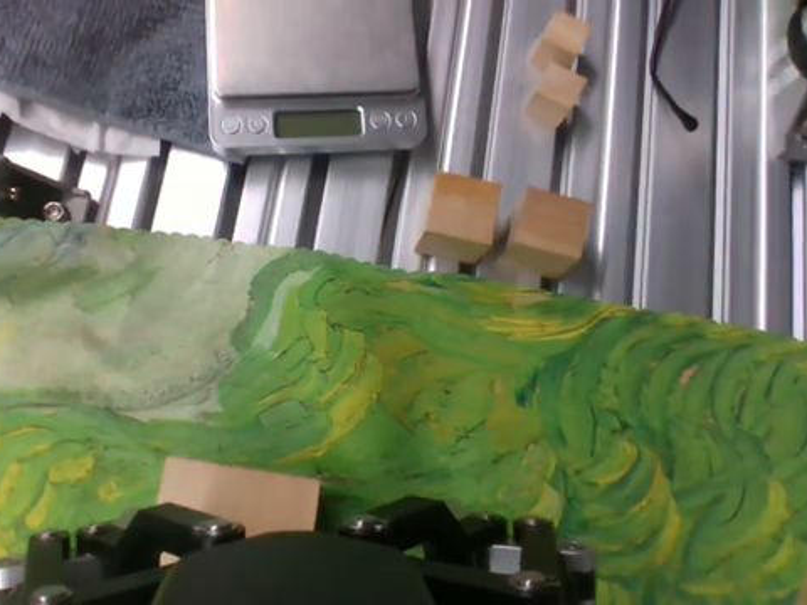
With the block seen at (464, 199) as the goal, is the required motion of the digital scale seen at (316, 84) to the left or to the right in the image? right
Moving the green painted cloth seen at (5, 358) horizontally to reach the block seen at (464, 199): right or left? right
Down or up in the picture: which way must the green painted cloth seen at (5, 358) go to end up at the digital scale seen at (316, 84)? up
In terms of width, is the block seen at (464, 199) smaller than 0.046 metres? yes
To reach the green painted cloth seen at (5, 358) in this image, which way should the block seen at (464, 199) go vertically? down
